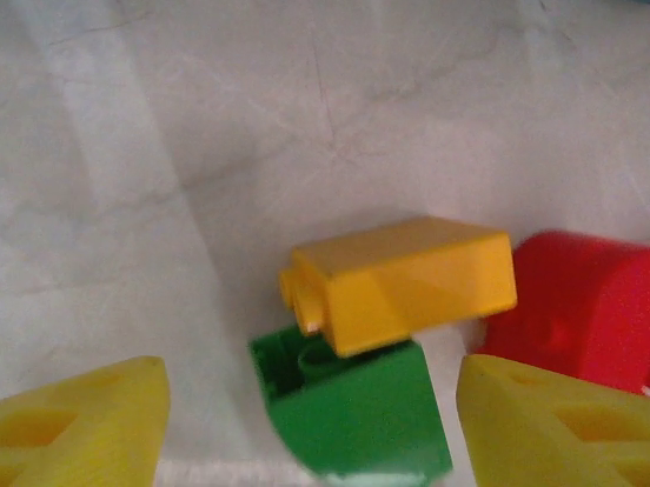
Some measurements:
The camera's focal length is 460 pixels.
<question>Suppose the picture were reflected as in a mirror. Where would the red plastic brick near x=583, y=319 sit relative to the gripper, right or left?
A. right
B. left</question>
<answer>B</answer>
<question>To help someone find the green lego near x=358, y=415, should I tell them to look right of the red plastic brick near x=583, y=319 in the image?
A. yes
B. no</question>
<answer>B</answer>
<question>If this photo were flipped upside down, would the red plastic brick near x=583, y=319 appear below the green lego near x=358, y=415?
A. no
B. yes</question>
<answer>B</answer>
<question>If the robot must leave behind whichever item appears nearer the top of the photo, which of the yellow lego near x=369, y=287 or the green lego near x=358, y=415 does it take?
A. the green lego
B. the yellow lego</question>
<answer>A</answer>
